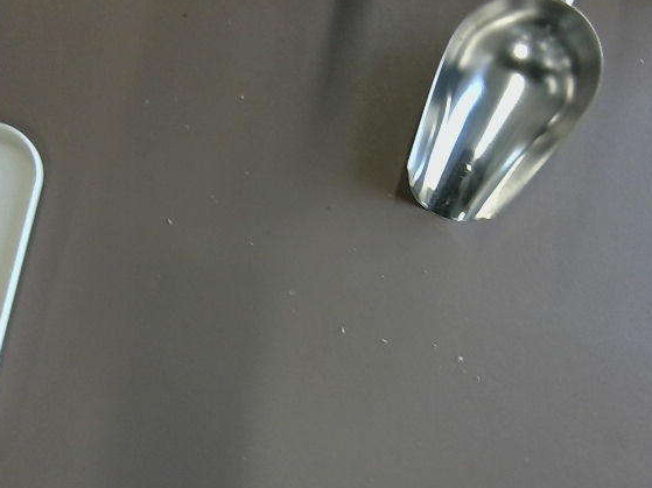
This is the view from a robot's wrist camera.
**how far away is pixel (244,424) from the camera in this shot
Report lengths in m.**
0.349

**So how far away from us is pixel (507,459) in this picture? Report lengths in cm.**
35.8

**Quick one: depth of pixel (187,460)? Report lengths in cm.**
34.5

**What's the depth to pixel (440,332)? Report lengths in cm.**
36.0

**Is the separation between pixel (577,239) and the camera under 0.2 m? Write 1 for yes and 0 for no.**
0

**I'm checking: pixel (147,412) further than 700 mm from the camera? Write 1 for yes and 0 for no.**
0

